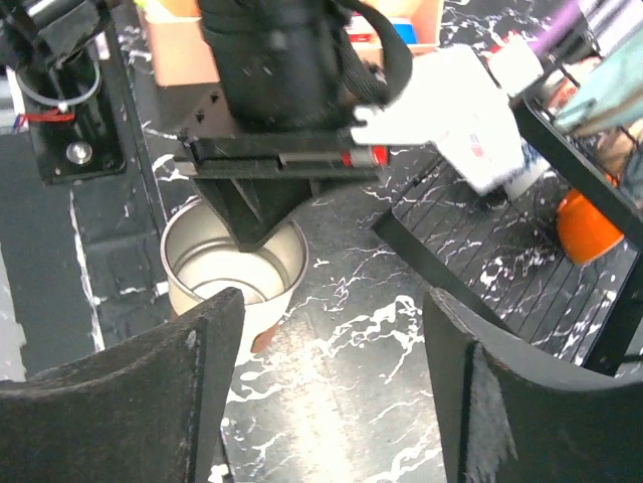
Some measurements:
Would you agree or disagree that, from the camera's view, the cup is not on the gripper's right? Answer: Agree.
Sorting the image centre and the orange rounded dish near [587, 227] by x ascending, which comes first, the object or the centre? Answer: The centre.
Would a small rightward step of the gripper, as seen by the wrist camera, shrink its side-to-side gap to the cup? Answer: No.
